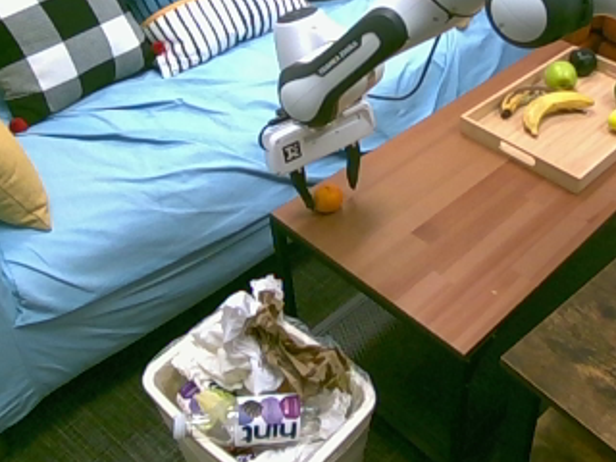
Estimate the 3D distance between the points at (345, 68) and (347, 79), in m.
0.017
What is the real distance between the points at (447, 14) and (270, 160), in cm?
43.7
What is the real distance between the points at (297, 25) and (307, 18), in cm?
1.9
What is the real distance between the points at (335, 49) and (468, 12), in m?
0.188
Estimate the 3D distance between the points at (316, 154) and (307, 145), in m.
0.028
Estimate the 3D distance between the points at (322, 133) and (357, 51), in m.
0.302
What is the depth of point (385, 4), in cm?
98.6
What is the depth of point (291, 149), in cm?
125.1
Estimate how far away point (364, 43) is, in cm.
100.2
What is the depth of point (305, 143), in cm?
126.3
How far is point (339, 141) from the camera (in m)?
1.304
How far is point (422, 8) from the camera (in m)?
0.972
